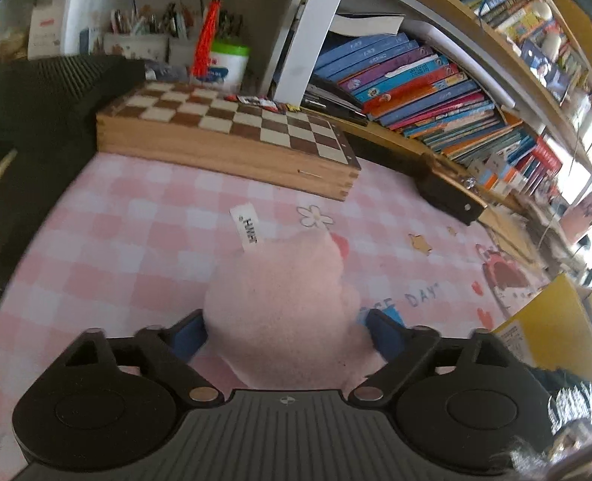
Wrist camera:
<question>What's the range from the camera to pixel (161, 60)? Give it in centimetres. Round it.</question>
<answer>Around 42 cm</answer>
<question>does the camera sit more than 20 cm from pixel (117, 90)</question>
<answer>Yes</answer>
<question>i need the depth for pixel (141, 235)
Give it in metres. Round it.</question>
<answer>Around 0.19 m</answer>
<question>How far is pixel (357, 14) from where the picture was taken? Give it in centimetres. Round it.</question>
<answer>Around 31 cm</answer>
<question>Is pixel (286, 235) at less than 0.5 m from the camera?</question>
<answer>Yes</answer>
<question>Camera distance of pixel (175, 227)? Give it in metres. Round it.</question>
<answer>Around 0.21 m</answer>
